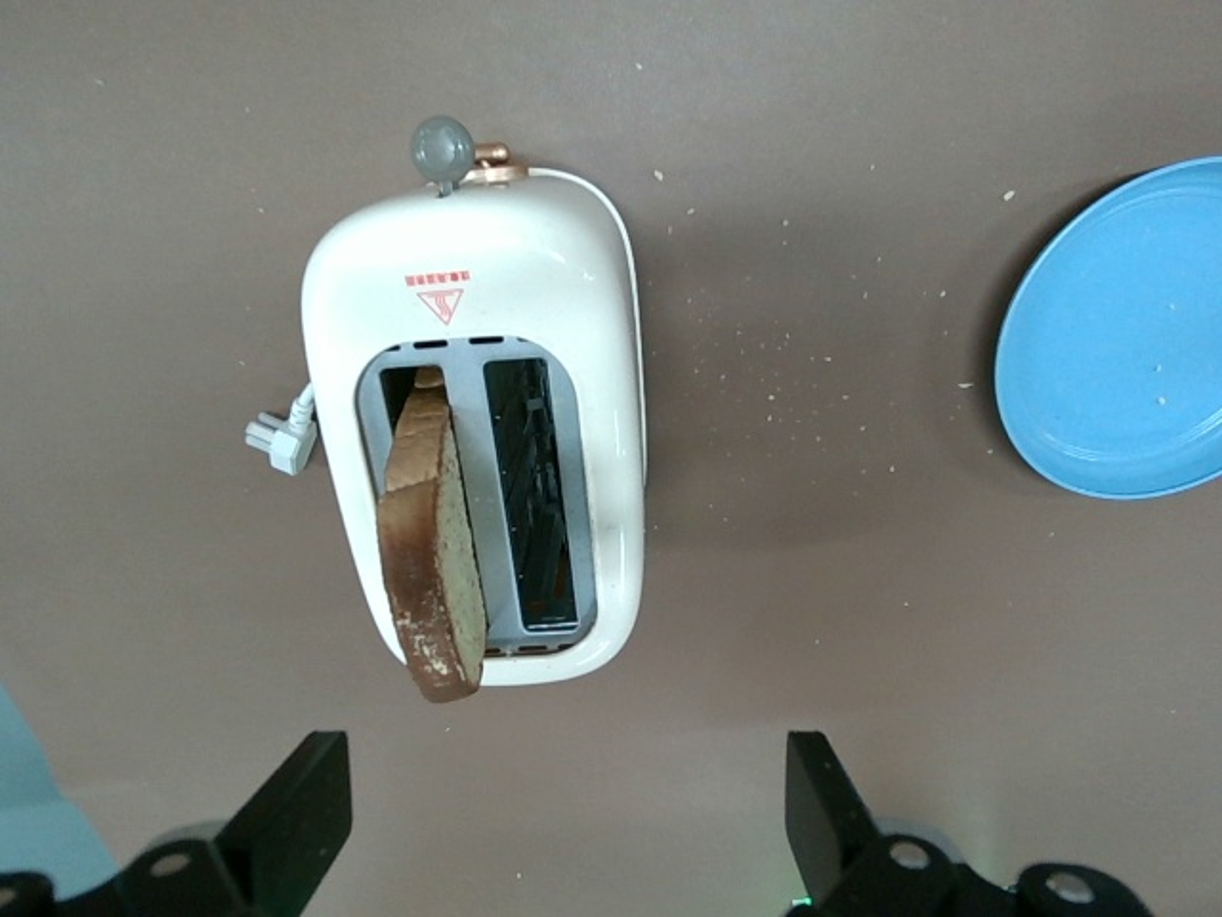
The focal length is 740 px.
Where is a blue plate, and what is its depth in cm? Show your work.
Pixel: (1110, 348)
Opposite edges: (1108, 195), (1108, 497)
Apparent size = 497 − 195 = 302 px
Real size ≈ 18.3 cm
Depth = focal length × real size / apparent size = 740 × 18.3 / 302 = 44.8 cm
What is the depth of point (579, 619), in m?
0.339
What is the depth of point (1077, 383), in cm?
44.8
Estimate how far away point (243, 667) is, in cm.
55.0
